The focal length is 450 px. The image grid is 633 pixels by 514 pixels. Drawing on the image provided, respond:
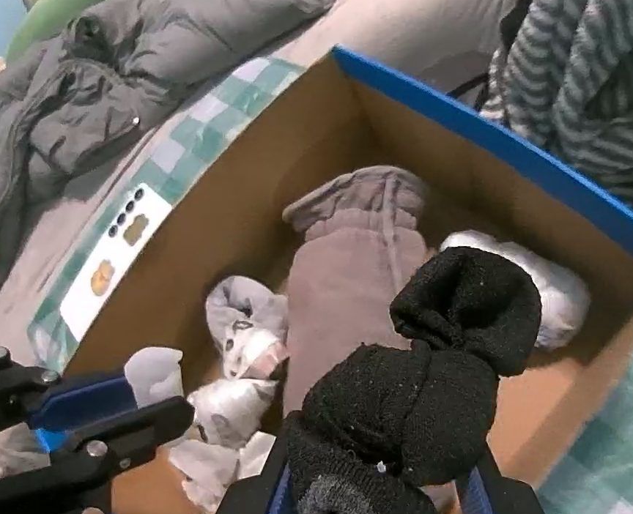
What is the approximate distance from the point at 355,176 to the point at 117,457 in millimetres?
195

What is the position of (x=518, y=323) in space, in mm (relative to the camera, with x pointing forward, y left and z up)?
(103, -50, -16)

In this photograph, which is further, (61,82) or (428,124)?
(61,82)

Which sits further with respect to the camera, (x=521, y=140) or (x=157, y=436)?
(x=521, y=140)

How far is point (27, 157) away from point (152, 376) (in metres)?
0.95

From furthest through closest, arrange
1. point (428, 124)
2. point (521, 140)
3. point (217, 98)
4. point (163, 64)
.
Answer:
point (163, 64) > point (217, 98) > point (428, 124) > point (521, 140)

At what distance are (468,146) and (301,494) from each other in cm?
19.6

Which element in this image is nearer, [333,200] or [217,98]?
[333,200]

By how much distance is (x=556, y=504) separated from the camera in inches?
8.28

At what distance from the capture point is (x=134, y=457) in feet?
0.44

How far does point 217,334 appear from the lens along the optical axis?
28.4 centimetres

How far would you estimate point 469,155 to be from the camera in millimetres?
234

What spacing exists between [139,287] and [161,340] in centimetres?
5.3

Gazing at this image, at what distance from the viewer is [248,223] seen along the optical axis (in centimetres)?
29.8

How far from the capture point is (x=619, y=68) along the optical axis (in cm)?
32.7

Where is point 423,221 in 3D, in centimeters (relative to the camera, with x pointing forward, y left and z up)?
(30.6, -7.3, 2.5)

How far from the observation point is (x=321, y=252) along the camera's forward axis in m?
0.26

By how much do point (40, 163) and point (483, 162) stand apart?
0.95m

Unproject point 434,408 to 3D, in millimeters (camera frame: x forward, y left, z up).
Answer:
(92, -26, -33)

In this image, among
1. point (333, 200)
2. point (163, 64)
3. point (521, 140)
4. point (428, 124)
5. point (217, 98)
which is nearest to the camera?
point (521, 140)

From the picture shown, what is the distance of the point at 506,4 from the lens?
87.2 cm

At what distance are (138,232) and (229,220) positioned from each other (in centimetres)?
16.5

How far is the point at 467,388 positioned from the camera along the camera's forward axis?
0.10 m
